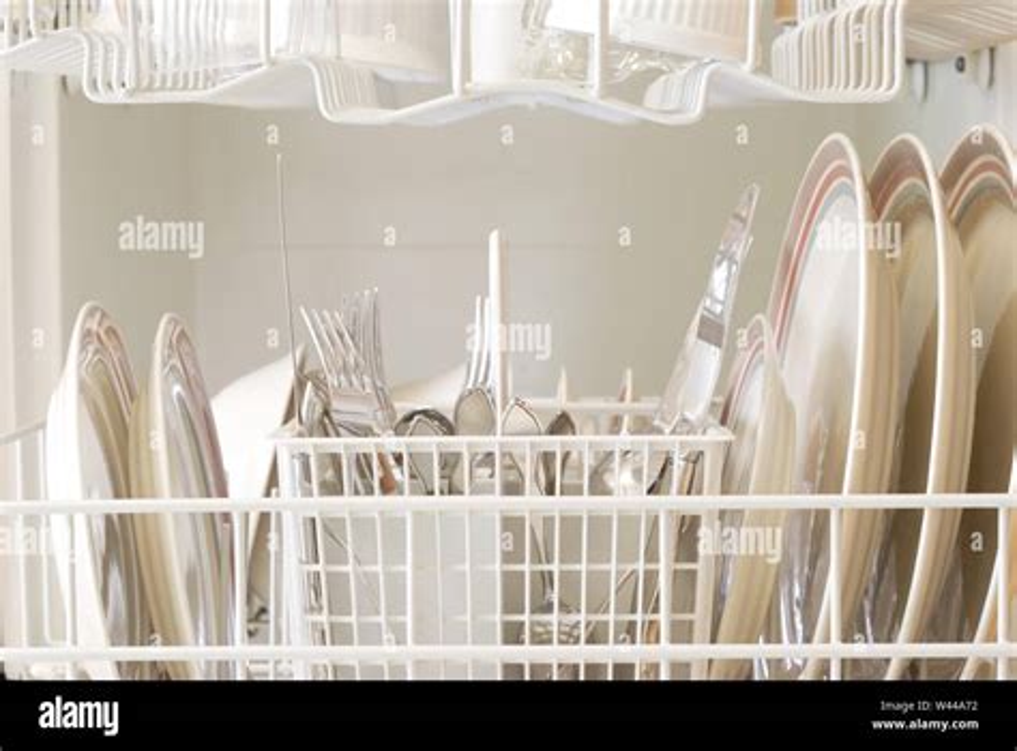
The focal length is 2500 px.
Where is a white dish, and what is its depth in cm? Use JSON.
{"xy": [925, 376], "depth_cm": 121.8}
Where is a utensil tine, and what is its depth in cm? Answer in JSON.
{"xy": [485, 344], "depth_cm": 121.7}
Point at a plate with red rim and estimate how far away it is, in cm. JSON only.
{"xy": [833, 385], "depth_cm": 123.3}
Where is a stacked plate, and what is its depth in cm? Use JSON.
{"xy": [136, 466], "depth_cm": 117.6}
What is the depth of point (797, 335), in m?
1.268
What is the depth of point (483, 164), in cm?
131.7
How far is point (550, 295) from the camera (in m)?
1.315
